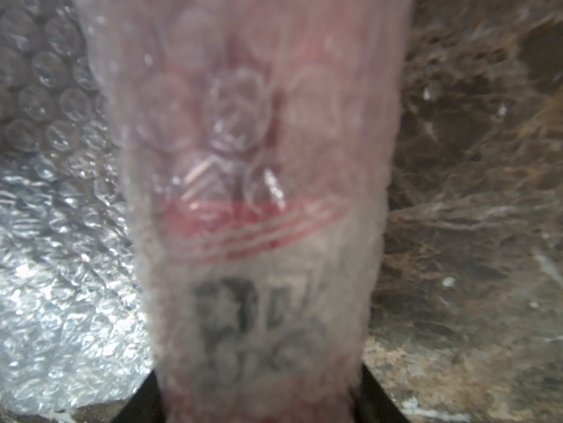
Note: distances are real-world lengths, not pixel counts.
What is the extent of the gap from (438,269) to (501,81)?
0.059 m

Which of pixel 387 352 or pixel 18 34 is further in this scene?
pixel 387 352

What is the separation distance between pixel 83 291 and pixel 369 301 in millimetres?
128

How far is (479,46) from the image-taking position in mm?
75

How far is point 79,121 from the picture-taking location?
80mm

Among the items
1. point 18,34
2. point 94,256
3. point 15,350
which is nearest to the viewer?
point 18,34

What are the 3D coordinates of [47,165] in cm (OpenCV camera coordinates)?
(-9.2, -1.7, 8.5)

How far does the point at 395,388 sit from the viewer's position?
0.365 ft

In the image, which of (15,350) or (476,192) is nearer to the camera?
(476,192)

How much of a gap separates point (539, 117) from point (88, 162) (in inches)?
5.98

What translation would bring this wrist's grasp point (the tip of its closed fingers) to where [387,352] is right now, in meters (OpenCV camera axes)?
(0.053, 0.006, 0.012)

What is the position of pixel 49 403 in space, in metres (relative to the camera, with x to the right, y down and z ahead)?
(-0.150, 0.115, 0.139)

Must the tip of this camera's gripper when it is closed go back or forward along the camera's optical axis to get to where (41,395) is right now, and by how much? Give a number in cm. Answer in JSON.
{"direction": "forward", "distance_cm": 4.3}

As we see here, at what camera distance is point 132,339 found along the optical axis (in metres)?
0.112

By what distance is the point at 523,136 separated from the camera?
0.080m

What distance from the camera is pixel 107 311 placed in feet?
0.350

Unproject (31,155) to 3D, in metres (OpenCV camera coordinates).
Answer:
(-0.098, -0.020, 0.083)

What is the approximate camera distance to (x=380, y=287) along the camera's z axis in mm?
99

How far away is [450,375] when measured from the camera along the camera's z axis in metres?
0.107

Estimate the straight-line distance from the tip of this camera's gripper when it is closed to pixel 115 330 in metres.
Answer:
0.076

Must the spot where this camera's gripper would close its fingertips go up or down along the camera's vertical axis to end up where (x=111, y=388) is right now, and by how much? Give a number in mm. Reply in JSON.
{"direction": "down", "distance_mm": 44}

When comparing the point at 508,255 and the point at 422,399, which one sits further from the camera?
the point at 422,399

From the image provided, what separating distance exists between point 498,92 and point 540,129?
0.055 ft

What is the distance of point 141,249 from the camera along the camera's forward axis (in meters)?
0.095

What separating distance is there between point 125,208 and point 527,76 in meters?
0.140

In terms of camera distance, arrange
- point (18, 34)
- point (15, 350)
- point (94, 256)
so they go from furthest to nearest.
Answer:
point (15, 350)
point (94, 256)
point (18, 34)

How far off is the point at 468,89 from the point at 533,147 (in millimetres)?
27
